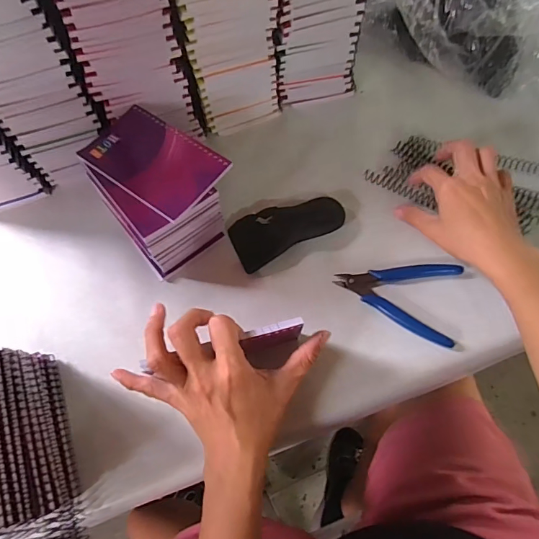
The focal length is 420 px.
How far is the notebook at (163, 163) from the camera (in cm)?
39.9
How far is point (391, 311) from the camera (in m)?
0.412
